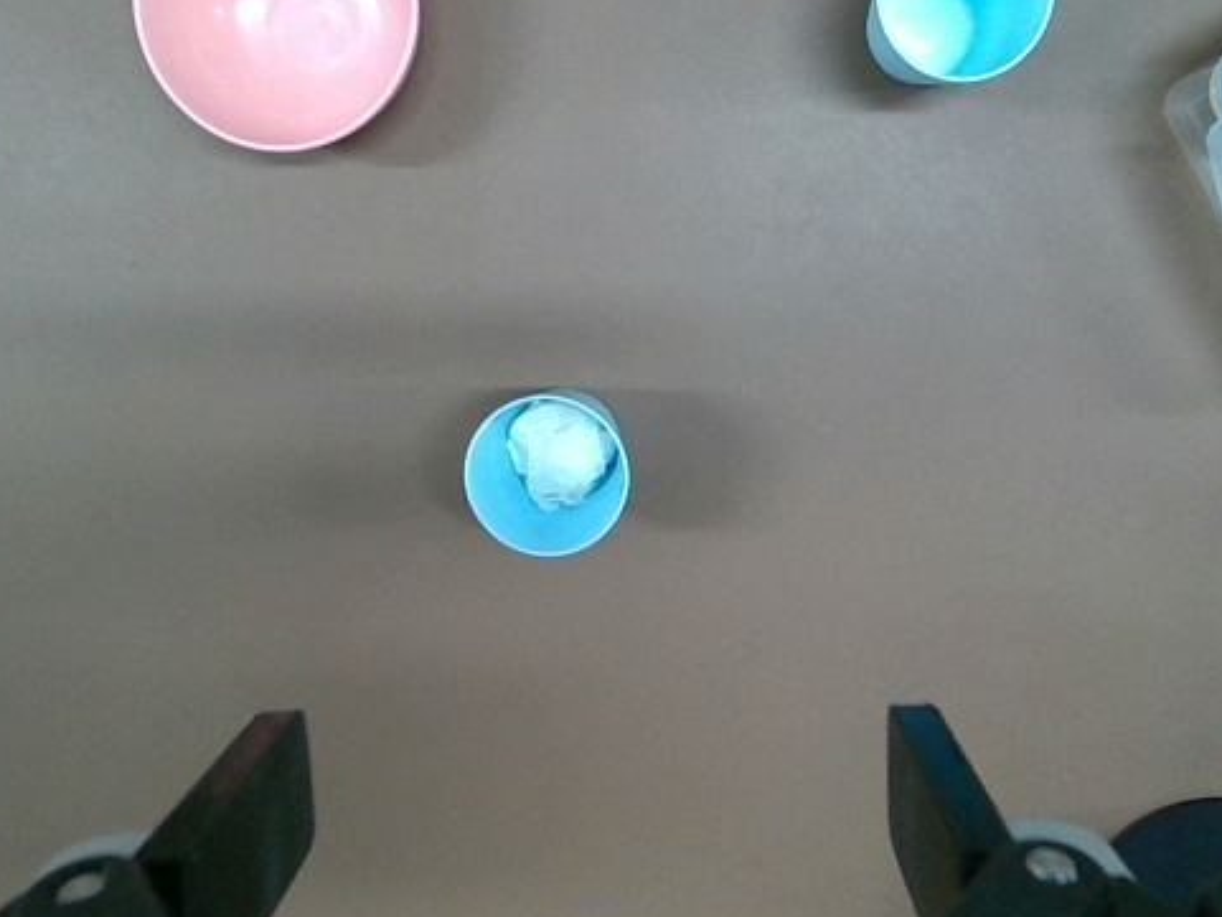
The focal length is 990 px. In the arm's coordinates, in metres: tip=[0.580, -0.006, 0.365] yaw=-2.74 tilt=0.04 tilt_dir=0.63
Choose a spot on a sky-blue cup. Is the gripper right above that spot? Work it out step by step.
Sky-blue cup: pixel (961, 1)
Where the gripper would land: (670, 387)
Gap right in the image ≈ 0.150 m
Gap up in the image ≈ 0.196 m
Image right, in the arm's axes = (cos(yaw), sin(yaw)) = (cos(-2.74), sin(-2.74)) = (-0.920, -0.391)
Image up, in the arm's axes = (-sin(yaw), cos(yaw)) = (0.391, -0.920)
Move = gap right * image right + gap up * image up = 0.150 * (-0.920, -0.391) + 0.196 * (0.391, -0.920) = (-0.061, -0.239) m
Target = tip + move = (0.580, -0.006) + (-0.061, -0.239) = (0.519, -0.245) m
Length of the move = sqrt((-0.061)^2 + (-0.239)^2) = 0.247 m
Lined up (within 0.02 m)? 0.247 >= 0.02, so no
